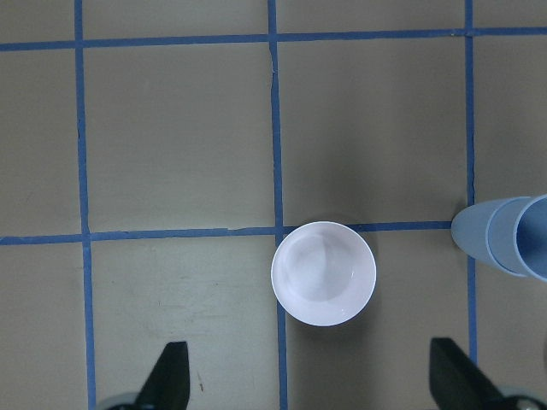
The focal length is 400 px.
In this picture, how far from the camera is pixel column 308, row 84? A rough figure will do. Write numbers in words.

Forty-nine centimetres

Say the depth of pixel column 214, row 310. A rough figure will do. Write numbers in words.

Fifty centimetres

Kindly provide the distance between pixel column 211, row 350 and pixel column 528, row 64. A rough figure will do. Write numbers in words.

Fifty-three centimetres

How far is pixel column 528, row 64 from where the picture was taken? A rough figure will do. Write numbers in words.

Forty-nine centimetres

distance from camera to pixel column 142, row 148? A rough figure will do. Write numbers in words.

Forty-nine centimetres

